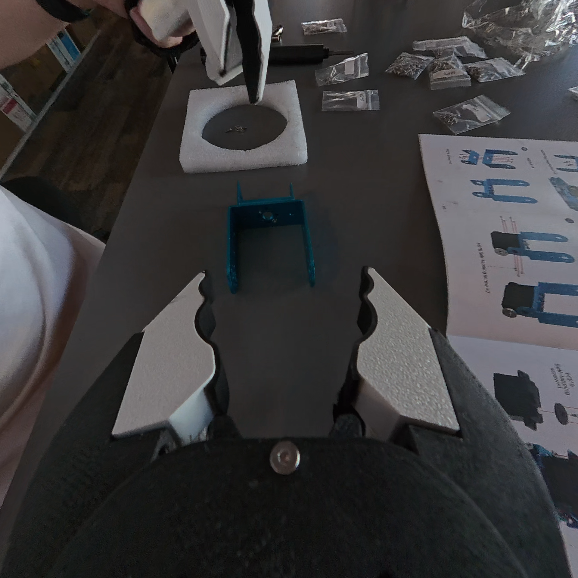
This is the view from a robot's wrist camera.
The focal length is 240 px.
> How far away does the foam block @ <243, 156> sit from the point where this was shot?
It's roughly 22 cm from the lens.
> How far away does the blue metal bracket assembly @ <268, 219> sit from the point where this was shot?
It's roughly 19 cm from the lens.
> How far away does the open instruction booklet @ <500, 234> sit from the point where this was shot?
It's roughly 18 cm from the lens.
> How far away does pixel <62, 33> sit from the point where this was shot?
It's roughly 241 cm from the lens.
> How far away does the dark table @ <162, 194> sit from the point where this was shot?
It's roughly 22 cm from the lens.
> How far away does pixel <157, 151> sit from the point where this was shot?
It's roughly 24 cm from the lens.
